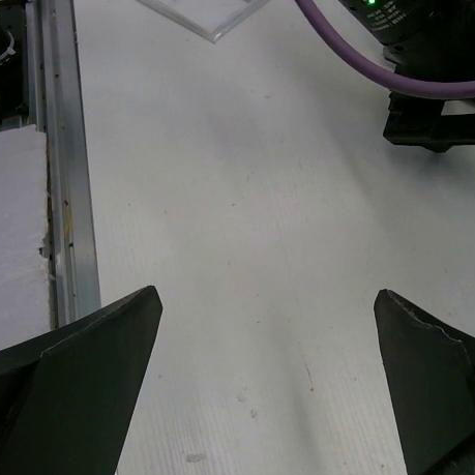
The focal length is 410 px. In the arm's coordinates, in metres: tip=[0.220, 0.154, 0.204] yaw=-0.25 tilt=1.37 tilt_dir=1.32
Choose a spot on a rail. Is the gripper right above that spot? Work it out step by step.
Rail: at (61, 166)
Where the gripper would land: (277, 388)
Error right in the picture ≈ -0.235 m
Error up in the picture ≈ 0.228 m
Picture right, in the arm's axes = (cos(yaw), sin(yaw)) = (cos(-0.25), sin(-0.25)) = (0.969, -0.247)
Picture up, in the arm's axes = (-sin(yaw), cos(yaw)) = (0.247, 0.969)
Move = error right · picture right + error up · picture up = -0.235 · (0.969, -0.247) + 0.228 · (0.247, 0.969) = (-0.171, 0.279) m
Goal = tip + move = (0.220, 0.154) + (-0.171, 0.279) = (0.049, 0.433) m
Length of the move = √((-0.171)² + 0.279²) = 0.327 m
Lined up (within 0.02 m)? 0.327 ≥ 0.02, so no
